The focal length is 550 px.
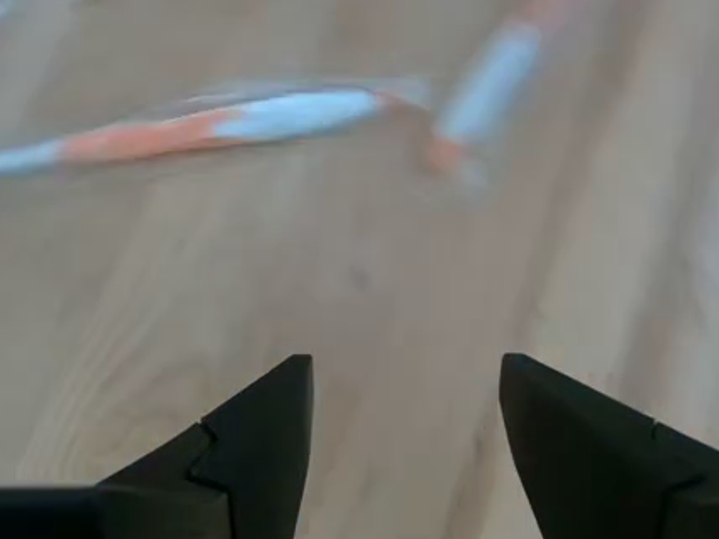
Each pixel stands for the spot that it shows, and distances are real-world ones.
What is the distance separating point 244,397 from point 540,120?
0.580 ft

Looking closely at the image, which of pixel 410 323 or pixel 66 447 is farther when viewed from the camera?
pixel 410 323

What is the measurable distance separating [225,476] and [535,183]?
0.591ft

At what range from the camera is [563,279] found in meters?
0.207

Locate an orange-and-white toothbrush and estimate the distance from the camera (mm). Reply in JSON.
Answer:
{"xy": [131, 135], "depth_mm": 178}

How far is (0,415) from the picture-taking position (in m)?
0.160

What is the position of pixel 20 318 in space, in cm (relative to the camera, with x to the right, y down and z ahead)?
(-10.4, 1.5, 16.5)

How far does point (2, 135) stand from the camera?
0.171 metres

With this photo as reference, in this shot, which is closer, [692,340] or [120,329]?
[120,329]

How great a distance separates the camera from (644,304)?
0.700 feet

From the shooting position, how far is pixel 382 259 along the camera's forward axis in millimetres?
193

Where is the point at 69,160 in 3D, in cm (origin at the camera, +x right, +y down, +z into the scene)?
(-9.3, -3.5, 17.4)

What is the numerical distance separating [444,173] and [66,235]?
130mm

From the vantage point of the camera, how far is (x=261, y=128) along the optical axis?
0.613ft

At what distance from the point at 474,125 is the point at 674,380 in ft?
0.414

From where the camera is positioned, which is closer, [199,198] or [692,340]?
[199,198]

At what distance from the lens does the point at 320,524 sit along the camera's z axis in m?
0.175

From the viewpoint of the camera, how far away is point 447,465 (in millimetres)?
187
